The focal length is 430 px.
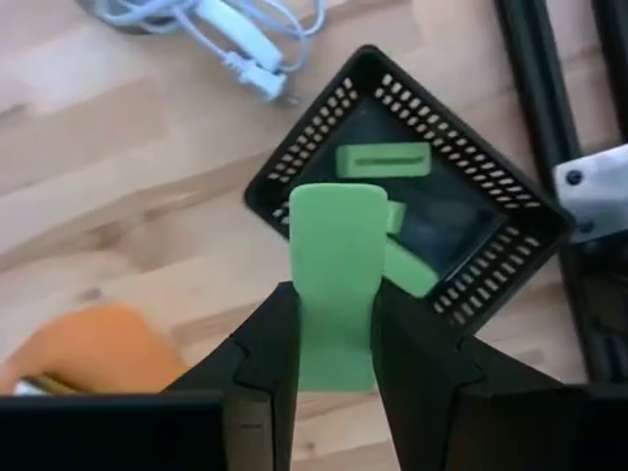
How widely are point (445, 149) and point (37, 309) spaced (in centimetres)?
33.0

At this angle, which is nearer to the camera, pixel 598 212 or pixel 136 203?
pixel 598 212

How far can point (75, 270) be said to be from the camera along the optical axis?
324mm

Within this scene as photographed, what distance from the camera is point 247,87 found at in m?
0.29

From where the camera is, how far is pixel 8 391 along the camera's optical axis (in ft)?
1.14

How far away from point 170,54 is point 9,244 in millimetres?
195

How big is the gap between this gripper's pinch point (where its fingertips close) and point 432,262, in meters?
0.20

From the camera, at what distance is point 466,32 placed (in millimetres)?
273

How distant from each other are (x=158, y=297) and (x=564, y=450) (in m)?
0.32

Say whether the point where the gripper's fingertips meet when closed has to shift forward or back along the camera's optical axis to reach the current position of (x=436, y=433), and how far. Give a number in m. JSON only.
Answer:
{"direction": "back", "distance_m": 0.043}

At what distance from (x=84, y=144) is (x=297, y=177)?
160 mm

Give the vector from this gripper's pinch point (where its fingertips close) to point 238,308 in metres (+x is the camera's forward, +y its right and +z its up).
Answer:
(0.208, -0.064, -0.036)

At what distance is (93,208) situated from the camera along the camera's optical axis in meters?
0.31

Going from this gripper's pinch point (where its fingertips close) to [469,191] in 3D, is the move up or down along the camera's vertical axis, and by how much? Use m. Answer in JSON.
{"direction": "up", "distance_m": 0.047}

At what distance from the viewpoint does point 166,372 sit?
1.086 feet

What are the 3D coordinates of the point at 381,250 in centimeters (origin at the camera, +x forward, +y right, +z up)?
(9.6, 1.5, -0.3)

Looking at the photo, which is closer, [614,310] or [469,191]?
[614,310]

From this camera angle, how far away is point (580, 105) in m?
0.27

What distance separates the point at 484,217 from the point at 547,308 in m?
0.08

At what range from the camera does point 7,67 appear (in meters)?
0.30

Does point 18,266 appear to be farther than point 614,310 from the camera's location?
Yes

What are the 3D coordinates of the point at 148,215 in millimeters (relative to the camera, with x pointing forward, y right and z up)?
(312, -122, 15)

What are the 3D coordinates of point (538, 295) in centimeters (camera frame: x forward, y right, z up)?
(29.8, 15.4, -4.1)

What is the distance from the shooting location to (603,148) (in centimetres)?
27.7

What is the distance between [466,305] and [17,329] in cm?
34.3

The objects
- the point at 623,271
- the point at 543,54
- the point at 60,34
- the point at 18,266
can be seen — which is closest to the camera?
the point at 623,271

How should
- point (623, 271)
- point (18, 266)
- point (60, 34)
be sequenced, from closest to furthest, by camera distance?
point (623, 271)
point (60, 34)
point (18, 266)
